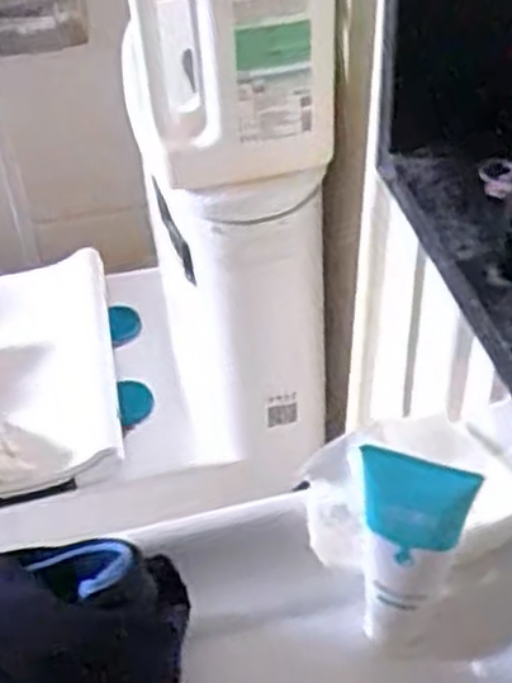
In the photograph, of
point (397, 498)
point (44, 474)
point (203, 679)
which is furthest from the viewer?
point (44, 474)

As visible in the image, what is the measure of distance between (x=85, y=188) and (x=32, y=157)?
0.10 metres

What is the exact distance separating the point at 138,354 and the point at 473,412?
0.69 metres

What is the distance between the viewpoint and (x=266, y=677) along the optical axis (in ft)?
1.80

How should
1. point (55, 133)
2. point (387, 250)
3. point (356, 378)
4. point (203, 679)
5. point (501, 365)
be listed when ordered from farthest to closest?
point (55, 133) > point (356, 378) > point (387, 250) > point (203, 679) > point (501, 365)

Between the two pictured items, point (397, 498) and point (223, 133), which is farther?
point (223, 133)

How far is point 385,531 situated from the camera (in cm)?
47.9

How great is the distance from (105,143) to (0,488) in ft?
2.23

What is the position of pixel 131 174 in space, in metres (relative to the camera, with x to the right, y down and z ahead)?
(-0.214, -0.288, 1.556)

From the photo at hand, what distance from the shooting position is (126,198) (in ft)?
5.24

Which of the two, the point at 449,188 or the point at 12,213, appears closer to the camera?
the point at 449,188

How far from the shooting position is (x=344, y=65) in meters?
0.73

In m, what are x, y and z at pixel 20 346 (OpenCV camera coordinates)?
(-0.297, 0.005, 1.168)

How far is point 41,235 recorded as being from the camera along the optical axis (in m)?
1.67

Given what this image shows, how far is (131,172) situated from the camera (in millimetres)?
1555

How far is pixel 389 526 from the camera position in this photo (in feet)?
1.56

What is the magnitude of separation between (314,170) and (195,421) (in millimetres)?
397

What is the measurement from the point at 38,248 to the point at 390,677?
1.32 meters

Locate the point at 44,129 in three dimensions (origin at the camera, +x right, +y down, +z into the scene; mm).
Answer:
(-347, -349, 1494)

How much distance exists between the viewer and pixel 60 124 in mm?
1475

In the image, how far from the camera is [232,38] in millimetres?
689

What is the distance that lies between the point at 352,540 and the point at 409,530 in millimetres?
80
